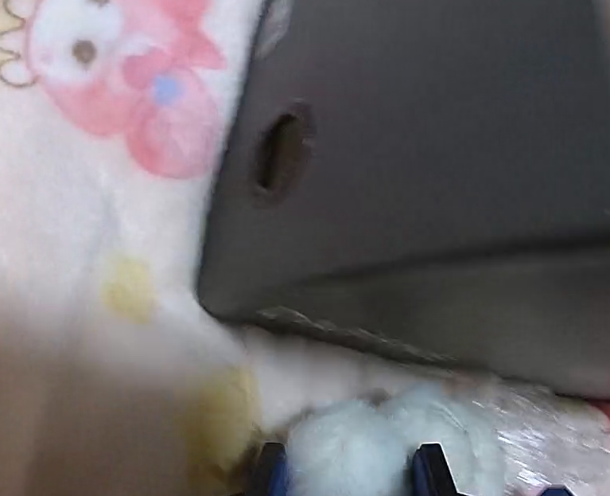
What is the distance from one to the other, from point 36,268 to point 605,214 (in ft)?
0.408

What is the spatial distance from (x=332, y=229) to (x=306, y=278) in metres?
0.011

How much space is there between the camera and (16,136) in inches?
4.67

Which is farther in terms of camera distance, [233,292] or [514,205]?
[233,292]

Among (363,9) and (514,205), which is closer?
(514,205)

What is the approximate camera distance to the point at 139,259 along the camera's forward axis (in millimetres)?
132

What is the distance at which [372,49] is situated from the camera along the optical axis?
0.103m

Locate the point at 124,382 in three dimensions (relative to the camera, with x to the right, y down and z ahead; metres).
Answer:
(-0.049, 0.034, 0.122)

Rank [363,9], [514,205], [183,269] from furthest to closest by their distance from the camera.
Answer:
[183,269]
[363,9]
[514,205]

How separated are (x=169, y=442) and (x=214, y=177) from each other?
0.258 ft

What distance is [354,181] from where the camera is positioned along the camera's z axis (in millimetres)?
94

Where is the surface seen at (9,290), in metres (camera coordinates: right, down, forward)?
(-0.076, 0.007, 0.110)

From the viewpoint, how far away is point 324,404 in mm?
155

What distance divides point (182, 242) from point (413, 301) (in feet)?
0.240

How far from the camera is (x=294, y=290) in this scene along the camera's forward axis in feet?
0.334

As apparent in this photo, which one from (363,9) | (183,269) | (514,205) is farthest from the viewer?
(183,269)

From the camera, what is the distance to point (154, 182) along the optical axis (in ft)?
0.456

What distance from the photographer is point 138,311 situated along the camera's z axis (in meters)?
0.128

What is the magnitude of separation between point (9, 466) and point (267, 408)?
0.079 metres

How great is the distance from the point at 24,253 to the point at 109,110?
49mm

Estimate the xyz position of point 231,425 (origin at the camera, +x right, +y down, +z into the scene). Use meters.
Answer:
(-0.022, 0.051, 0.136)

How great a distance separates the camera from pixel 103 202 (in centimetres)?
12.9

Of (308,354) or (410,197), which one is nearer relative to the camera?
(410,197)
